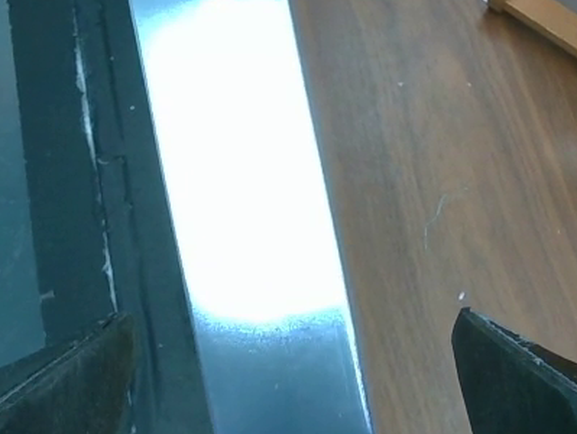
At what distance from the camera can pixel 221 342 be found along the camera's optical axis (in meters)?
0.13

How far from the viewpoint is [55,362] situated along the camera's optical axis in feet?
0.34

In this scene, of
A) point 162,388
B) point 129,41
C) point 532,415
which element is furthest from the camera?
point 129,41

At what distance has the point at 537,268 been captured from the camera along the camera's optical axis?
14.37 inches

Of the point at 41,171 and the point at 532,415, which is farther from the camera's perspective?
the point at 41,171

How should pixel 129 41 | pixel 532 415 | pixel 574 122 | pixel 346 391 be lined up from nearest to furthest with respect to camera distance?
pixel 532 415
pixel 346 391
pixel 574 122
pixel 129 41

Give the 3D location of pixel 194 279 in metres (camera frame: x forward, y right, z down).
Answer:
(0.129, -0.021, 0.014)

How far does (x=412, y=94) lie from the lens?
397mm

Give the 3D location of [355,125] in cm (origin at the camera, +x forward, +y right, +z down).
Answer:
(39.5, 4.6, -6.2)

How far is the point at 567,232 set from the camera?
1.210ft

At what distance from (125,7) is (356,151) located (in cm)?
19.9

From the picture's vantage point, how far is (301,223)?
126 millimetres

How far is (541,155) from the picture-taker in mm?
381

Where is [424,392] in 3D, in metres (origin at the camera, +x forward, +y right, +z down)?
(0.353, 0.086, 0.111)

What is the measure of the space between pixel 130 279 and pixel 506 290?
0.25m

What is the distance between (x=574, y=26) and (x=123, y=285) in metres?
0.34

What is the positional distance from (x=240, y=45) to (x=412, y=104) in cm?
28.3

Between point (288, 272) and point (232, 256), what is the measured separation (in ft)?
0.04

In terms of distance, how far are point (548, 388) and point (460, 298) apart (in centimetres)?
28.4

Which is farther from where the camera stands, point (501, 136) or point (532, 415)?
point (501, 136)

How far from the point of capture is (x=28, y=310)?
37.5 centimetres

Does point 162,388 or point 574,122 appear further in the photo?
point 574,122

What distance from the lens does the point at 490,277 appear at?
1.200 feet
